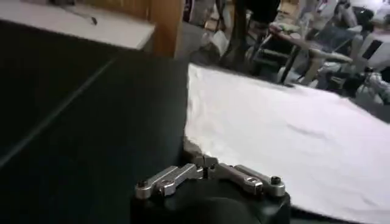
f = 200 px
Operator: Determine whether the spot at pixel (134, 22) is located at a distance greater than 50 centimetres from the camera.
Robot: Yes.
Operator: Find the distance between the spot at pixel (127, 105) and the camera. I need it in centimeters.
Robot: 39.3 centimetres.
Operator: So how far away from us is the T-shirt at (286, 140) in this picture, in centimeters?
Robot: 40.0 centimetres.
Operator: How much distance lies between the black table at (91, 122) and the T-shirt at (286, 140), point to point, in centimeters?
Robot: 36.3 centimetres.
